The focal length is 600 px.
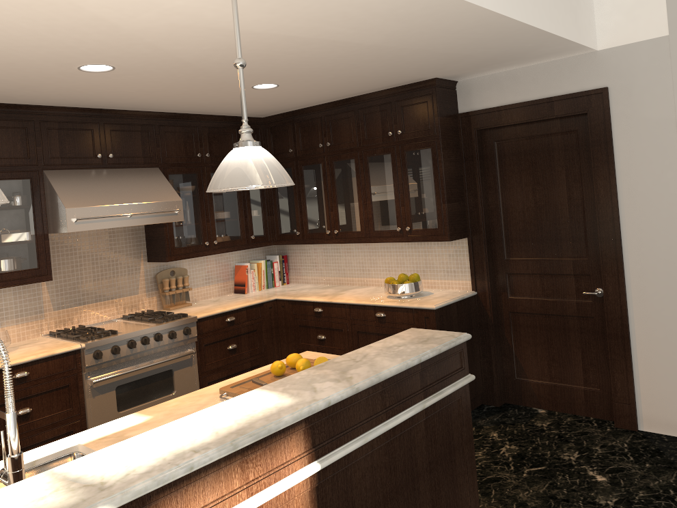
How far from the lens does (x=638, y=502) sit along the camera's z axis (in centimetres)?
332

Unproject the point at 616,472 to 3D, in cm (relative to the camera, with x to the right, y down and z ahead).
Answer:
(163, 127, 366)

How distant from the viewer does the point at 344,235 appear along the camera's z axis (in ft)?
17.4

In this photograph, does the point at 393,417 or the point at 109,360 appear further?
the point at 109,360

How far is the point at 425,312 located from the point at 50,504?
328 cm

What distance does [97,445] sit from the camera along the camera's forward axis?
232 centimetres

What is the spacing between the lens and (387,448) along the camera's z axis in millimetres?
2315

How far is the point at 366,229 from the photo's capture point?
514cm

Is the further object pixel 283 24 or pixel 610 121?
pixel 610 121

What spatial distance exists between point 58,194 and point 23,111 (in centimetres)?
64

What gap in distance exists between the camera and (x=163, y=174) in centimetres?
500

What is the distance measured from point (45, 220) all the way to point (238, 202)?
1752 mm

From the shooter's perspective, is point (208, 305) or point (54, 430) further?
point (208, 305)

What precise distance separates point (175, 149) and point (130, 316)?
1.43m

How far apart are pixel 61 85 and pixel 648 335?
13.5ft

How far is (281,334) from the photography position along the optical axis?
5542mm

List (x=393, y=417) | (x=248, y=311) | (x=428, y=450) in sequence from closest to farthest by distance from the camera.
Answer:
(x=393, y=417), (x=428, y=450), (x=248, y=311)

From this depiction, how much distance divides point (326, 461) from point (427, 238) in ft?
9.58

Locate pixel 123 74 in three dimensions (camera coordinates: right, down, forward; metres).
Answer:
(-1.28, -1.07, 3.52)

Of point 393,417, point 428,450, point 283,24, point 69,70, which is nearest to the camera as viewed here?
point 393,417

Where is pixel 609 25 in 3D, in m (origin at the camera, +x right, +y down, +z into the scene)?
(1.82, -1.53, 3.92)

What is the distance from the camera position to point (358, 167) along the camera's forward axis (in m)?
5.11

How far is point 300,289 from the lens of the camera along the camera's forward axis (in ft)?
18.9
